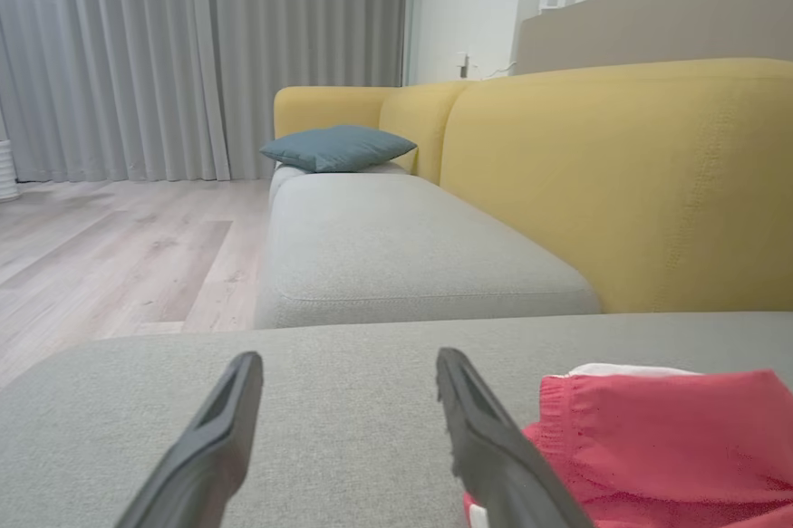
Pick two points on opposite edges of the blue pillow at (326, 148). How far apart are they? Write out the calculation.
Real span ≈ 65.3 cm
Edges: (260, 151), (416, 145)
Apparent span = √((416 - 260)² + (151 - 145)²) = 156 px
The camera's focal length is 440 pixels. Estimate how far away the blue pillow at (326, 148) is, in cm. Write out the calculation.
Depth = focal length × real span / apparent span = 440 × 65.3 / 156 = 184.2 cm
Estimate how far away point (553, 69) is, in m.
1.432
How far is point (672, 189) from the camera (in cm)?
62.8
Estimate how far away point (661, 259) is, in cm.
66.0
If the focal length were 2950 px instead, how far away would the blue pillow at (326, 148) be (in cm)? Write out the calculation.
Depth = focal length × real span / apparent span = 2950 × 65.3 / 156 = 1234.8 cm
